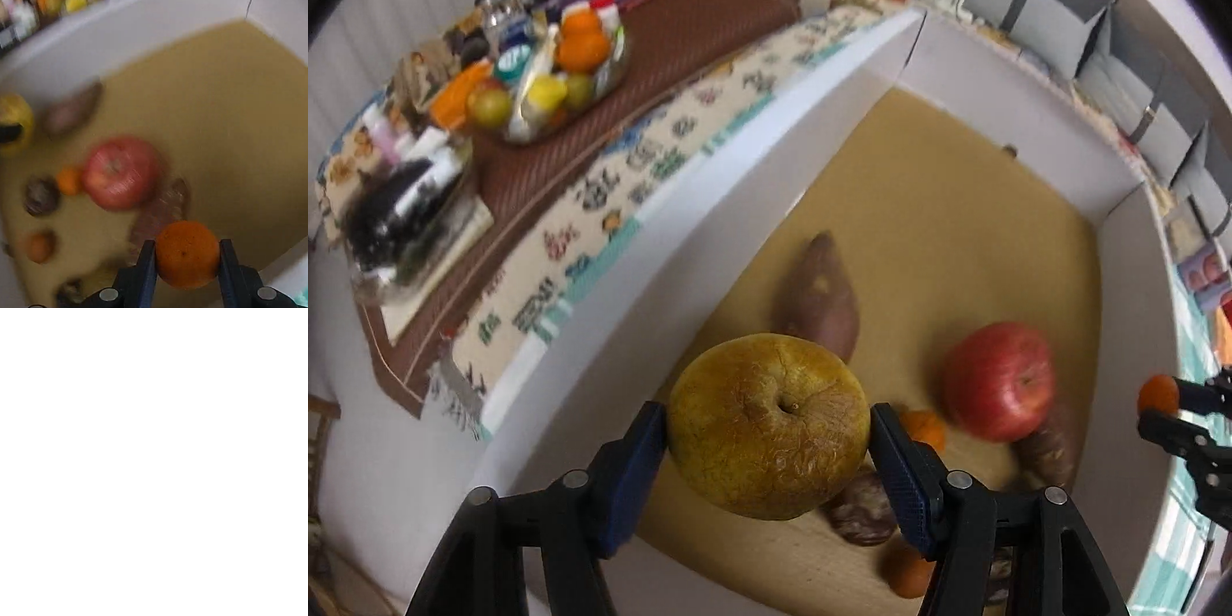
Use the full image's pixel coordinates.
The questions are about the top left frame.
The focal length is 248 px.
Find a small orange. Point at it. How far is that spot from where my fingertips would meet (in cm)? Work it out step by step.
Where the fingertips would meet: at (188, 252), depth ≈ 12.9 cm
Small orange: at (187, 254), depth ≈ 10.5 cm
Ahead = object depth − fingertip depth = 10.5 − 12.9 = -2.4 cm
Right of the fingertips ≈ 0.0 cm
Down from the fingertips ≈ -0.6 cm
Straight-line distance = √(ahead² + right² + down²) = √((-2.4)² + 0.0² + (-0.6)²) = 2.5 cm
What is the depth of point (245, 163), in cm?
24.1
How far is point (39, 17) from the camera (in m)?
0.465
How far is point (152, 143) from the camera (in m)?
0.255
